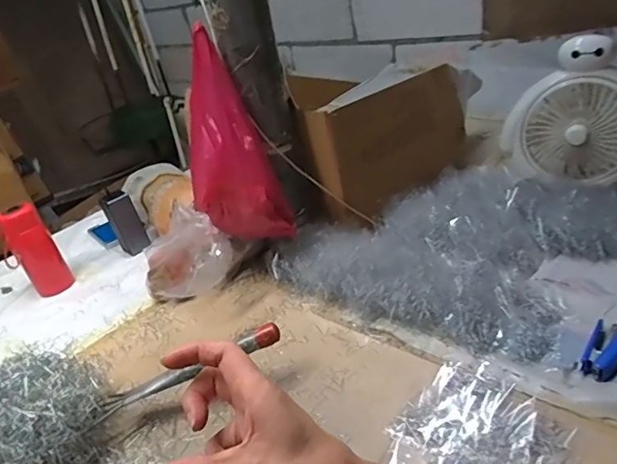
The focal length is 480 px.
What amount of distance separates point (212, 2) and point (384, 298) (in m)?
0.483

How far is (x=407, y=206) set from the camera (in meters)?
0.902

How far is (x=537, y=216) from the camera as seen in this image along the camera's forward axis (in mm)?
802

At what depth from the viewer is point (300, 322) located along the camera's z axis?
73.8 centimetres

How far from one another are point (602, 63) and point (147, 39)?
236.2 cm

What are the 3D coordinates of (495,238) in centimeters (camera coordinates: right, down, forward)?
(30.2, 1.1, 77.8)

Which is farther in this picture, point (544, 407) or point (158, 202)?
point (158, 202)

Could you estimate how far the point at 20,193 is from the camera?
1.703 metres

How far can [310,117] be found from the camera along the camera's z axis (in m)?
0.794

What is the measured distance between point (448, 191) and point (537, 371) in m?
0.423

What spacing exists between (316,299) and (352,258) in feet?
0.291

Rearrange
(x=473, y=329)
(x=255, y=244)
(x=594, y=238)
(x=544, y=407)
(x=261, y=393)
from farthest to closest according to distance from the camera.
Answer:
1. (x=255, y=244)
2. (x=594, y=238)
3. (x=473, y=329)
4. (x=544, y=407)
5. (x=261, y=393)

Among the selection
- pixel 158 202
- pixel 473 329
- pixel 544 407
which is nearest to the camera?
pixel 544 407

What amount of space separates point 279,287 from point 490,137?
768 mm

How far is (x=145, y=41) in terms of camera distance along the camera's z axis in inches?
103.44

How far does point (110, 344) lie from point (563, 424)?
64.9 centimetres

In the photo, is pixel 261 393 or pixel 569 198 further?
pixel 569 198

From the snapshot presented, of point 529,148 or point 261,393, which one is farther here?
point 529,148

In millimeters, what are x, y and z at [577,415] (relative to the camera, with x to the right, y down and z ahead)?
(291, 199, 515)

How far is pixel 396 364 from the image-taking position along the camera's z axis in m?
0.634

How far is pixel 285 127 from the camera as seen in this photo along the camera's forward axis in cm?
80.0

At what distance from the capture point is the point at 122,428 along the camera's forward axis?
622mm

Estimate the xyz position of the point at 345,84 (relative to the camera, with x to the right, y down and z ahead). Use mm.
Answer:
(161, -632, 2108)
